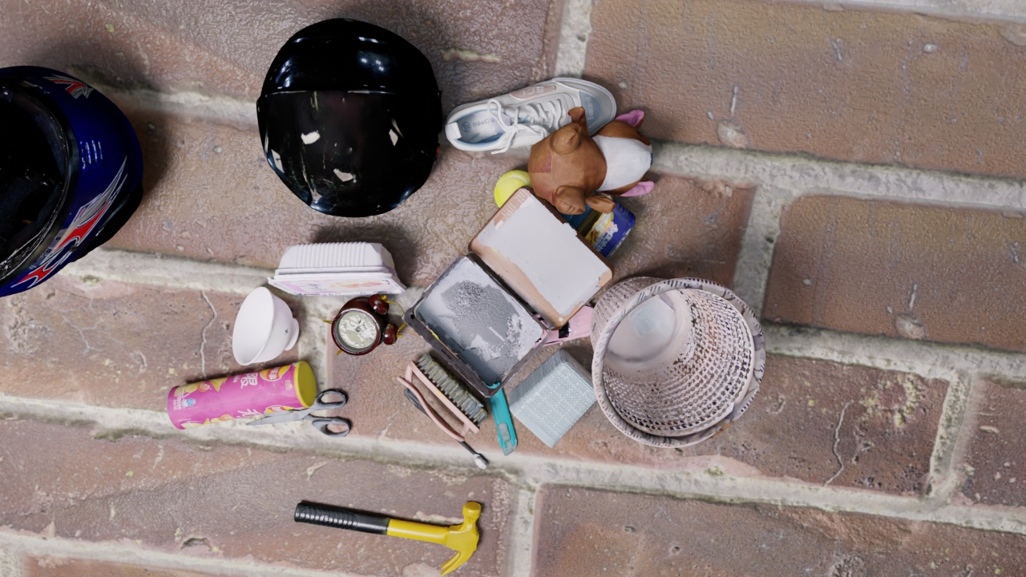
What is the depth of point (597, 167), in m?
0.906
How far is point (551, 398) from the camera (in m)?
1.058
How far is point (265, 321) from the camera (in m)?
1.068
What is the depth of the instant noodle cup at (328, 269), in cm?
105.6
